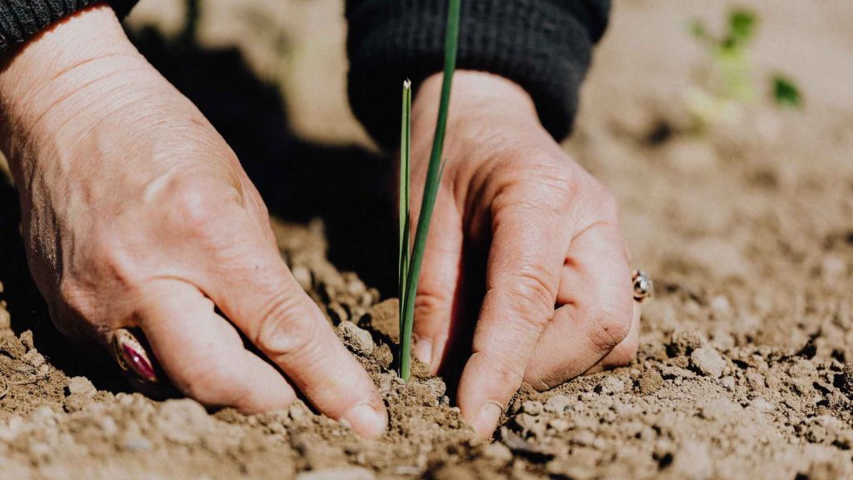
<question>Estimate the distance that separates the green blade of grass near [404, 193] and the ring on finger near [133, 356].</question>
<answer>9.4cm</answer>
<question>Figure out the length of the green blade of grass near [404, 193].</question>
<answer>7.6cm</answer>
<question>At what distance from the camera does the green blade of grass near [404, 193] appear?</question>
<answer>29.9cm</answer>
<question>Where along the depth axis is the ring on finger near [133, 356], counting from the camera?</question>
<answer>28.5cm</answer>
